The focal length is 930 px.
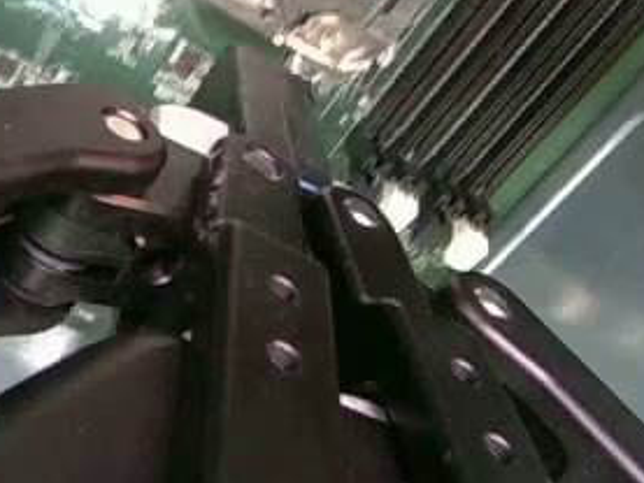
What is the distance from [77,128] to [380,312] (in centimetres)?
4.2

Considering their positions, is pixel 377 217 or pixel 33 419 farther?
pixel 377 217

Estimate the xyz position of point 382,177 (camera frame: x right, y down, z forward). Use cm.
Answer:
(1.3, -1.5, 21.1)

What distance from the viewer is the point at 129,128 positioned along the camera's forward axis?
11.6 cm

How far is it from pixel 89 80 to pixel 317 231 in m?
0.10

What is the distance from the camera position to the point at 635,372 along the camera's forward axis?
189 millimetres

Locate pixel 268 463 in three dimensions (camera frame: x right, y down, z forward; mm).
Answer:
(-4, 17, 74)

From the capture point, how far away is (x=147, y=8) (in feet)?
0.63

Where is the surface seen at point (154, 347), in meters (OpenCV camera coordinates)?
(-0.016, 0.010, 0.089)

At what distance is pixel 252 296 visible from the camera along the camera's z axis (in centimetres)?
9.3

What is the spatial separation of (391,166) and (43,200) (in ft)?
0.39

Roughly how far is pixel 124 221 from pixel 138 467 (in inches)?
1.65

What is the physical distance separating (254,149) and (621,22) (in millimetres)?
111

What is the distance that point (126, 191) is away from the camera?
111 mm

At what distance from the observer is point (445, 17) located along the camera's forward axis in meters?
0.20

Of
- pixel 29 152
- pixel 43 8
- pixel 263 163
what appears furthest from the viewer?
pixel 43 8

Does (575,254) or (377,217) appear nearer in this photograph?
(377,217)

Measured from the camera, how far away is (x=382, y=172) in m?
0.21

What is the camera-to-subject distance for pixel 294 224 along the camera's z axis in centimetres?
11.9

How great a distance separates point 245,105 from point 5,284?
52mm

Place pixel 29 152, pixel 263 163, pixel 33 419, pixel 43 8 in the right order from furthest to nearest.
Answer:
pixel 43 8 > pixel 263 163 > pixel 29 152 > pixel 33 419

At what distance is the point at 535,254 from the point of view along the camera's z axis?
227mm

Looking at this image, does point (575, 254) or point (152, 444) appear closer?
point (152, 444)
